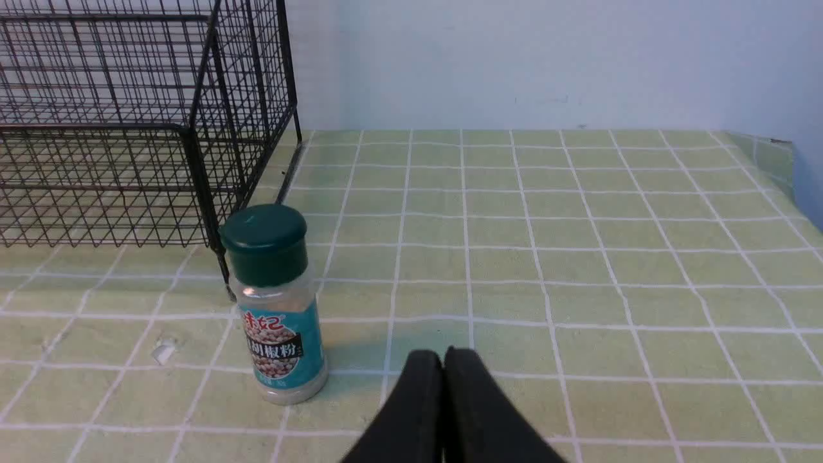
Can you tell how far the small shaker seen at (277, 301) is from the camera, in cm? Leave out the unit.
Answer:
26.4
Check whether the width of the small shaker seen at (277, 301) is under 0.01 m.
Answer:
nope
